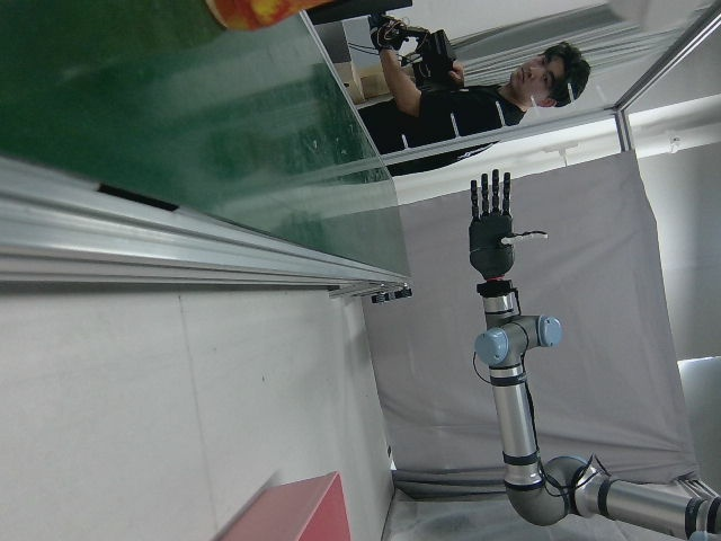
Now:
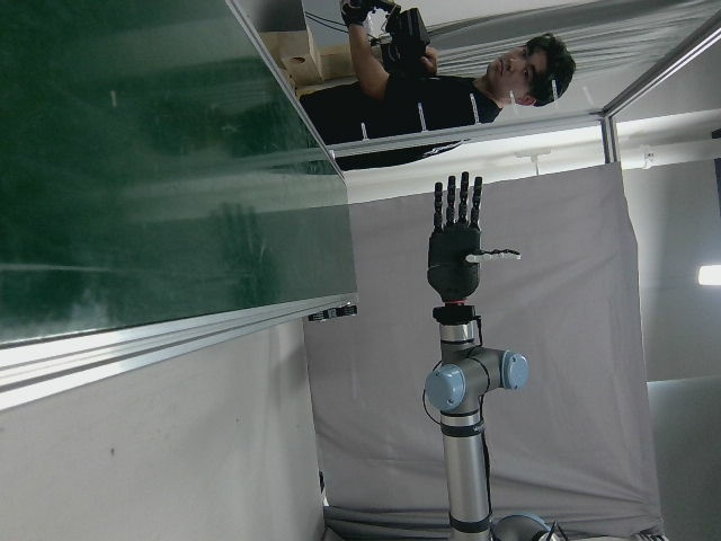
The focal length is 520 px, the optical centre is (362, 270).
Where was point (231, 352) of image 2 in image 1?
[318, 326]
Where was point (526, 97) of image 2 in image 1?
[547, 100]
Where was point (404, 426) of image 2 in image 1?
[458, 395]
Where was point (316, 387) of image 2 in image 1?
[378, 365]
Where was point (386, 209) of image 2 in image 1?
[429, 207]
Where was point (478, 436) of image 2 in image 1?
[522, 385]
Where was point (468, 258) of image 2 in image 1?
[503, 241]
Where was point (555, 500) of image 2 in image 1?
[598, 453]
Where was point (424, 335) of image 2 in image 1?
[469, 315]
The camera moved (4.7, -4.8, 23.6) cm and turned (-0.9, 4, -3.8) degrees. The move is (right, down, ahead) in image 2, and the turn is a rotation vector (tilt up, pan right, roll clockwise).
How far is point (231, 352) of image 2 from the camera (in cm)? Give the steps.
Same point in image 1: (318, 326)
Lens distortion: small
Without the rotation = (318, 326) rotated by (0.9, -4, 3.8) degrees = (278, 314)
Shift in x = 278 - 231 = 47 px
Pixels from centre = 278 - 362 = -84 px
Depth = (focal length * move right - pixels from centre * move ahead) / shift = (520 * 4.7 - (-84) * 23.6) / 47 = (2444 - (-1982.4)) / 47 = 4426.4 / 47 = 94.2 cm
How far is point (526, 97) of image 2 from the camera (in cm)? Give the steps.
Same point in image 1: (547, 100)
Lens distortion: small
Without the rotation = (547, 100) rotated by (0.9, -4, 3.8) degrees = (519, 106)
Shift in y = 106 - 97 = 9 px, too small to triangulate
Depth: about 158.5 cm
